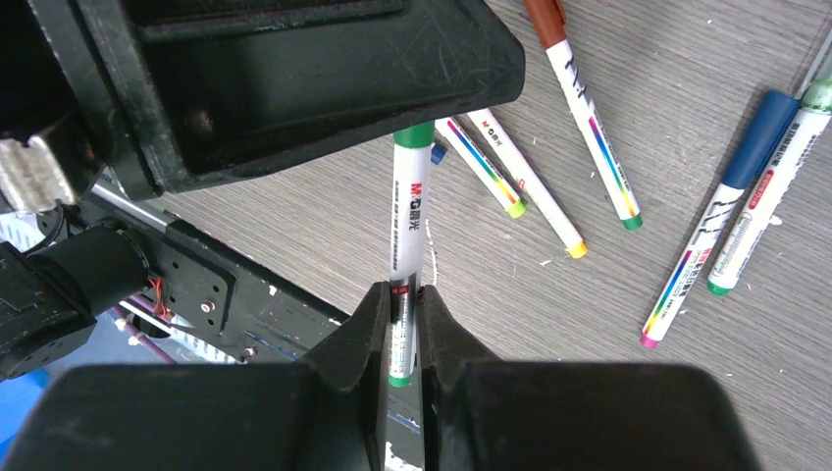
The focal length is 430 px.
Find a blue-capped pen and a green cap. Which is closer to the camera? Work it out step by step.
Blue-capped pen: at (778, 108), depth ≈ 17.4 cm
Green cap: at (717, 289), depth ≈ 21.4 cm
Depths: 17.4 < 21.4
Answer: blue-capped pen
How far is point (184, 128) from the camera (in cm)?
6.7
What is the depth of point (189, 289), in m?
0.35
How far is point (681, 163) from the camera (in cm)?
20.4
